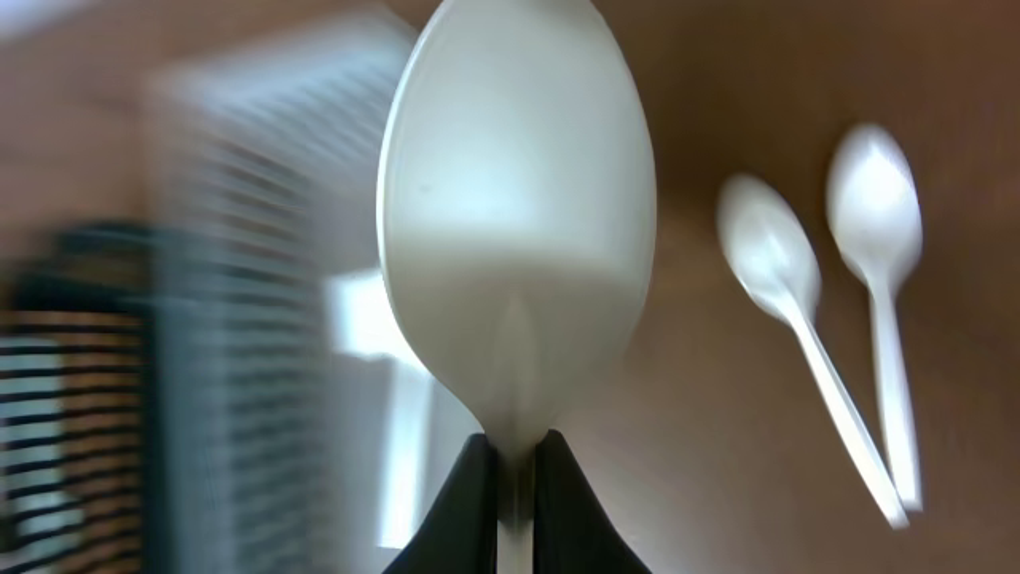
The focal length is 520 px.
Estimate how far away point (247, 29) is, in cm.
36.1
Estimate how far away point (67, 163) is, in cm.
38.5
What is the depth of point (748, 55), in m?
0.281
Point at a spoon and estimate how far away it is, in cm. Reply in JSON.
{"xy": [767, 247], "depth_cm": 26.6}
